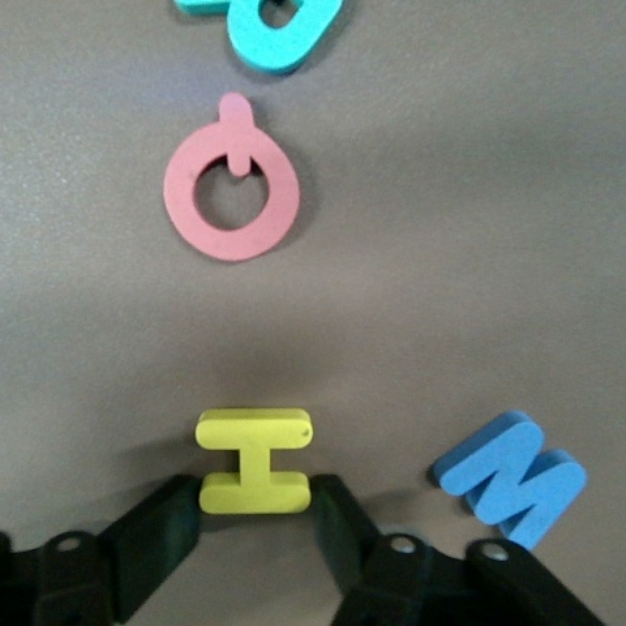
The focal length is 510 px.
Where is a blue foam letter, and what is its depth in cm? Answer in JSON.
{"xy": [517, 489], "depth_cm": 14.4}
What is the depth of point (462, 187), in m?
0.130
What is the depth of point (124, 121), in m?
0.123
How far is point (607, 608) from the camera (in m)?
0.164
